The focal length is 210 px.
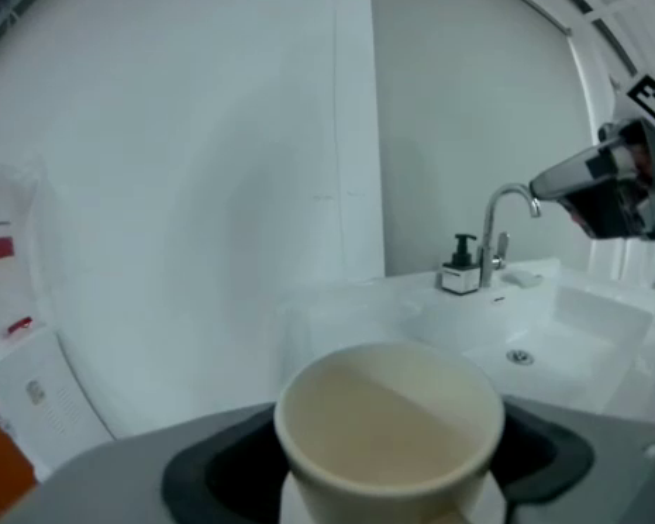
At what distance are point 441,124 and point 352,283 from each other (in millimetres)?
617

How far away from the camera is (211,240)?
45.0cm

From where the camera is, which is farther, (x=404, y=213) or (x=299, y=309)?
(x=404, y=213)

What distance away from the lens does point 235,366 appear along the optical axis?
484 millimetres

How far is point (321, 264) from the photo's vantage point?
0.474 meters

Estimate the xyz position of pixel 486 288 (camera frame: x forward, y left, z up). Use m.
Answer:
(0.433, -0.392, -0.054)

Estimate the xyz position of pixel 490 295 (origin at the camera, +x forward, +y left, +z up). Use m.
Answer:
(0.406, -0.384, -0.068)

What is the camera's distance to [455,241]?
65.3 centimetres

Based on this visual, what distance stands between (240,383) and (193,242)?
354mm

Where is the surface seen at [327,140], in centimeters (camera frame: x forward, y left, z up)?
(44.3, 0.8, 26.2)

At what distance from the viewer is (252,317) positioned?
47.5 centimetres

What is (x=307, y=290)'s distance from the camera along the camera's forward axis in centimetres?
47.8

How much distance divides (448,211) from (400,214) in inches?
7.04

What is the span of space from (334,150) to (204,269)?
374mm

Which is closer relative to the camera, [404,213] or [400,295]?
[400,295]

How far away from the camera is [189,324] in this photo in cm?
46.5

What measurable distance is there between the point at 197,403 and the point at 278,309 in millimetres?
375

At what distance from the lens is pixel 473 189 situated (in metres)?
0.637

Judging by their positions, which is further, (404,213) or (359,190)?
(404,213)

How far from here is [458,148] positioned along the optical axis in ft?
2.022

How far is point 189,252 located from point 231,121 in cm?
28.8
